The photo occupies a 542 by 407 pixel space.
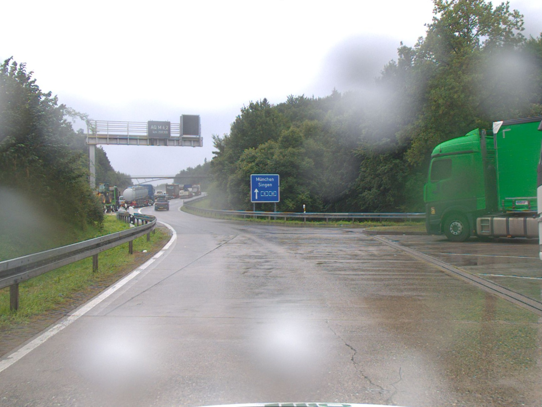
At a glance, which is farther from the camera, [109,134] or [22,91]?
[109,134]

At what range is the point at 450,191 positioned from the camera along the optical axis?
20.1m

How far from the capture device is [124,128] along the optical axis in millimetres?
43103

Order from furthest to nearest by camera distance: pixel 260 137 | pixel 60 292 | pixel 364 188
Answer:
pixel 260 137
pixel 364 188
pixel 60 292

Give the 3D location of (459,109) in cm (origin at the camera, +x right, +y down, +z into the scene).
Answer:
(776, -369, 2234)

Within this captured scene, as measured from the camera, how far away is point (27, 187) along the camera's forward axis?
1813 centimetres

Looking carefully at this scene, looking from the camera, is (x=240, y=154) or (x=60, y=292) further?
(x=240, y=154)

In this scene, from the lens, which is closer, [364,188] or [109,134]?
[109,134]

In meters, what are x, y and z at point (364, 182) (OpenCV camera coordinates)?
(9.12, -1.92, 53.31)

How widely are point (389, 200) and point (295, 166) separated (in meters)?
9.20

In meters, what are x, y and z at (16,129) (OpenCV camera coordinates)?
(-7.41, -2.05, 16.03)

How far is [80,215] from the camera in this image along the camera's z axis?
22.0 m

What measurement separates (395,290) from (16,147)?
11803 mm

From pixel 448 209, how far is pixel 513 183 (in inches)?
104

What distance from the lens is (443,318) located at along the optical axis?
7.08 metres

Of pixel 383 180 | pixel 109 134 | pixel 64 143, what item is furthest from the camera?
pixel 383 180

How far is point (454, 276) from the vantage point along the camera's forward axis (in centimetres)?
1101

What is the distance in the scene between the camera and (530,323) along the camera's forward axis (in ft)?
22.5

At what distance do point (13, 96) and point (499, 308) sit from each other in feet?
48.0

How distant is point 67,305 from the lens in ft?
25.9

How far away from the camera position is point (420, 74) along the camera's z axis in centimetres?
2312

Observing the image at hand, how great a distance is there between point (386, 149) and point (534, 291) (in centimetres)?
4394

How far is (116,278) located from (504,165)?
1386 cm
